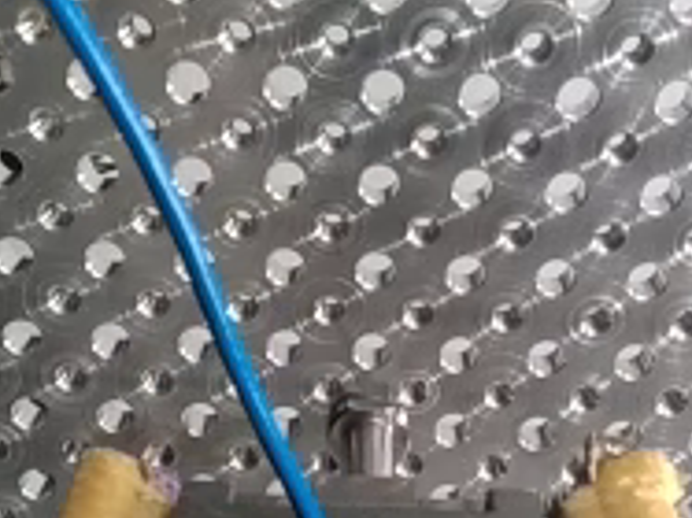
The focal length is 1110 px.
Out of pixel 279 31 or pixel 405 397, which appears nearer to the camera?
pixel 279 31

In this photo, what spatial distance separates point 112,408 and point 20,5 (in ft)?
0.307

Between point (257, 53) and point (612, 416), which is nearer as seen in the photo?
point (257, 53)

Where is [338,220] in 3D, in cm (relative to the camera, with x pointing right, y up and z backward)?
(-0.2, 0.8, -24.4)

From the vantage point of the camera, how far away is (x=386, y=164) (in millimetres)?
238

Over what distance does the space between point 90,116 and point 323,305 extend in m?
0.065

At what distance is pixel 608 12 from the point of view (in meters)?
0.225

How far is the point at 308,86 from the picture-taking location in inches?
9.13

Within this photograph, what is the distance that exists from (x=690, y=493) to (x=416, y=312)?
0.083 metres

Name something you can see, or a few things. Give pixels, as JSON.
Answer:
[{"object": "thin blue cable", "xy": [175, 209]}]

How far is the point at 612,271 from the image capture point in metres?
0.246

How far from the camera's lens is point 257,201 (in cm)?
24.2

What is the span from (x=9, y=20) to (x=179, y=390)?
0.089 meters

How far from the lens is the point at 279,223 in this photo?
0.799ft

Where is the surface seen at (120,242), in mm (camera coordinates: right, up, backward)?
(-50, 4, -246)

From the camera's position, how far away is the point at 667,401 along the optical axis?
25.9cm

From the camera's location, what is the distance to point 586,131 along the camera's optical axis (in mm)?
234
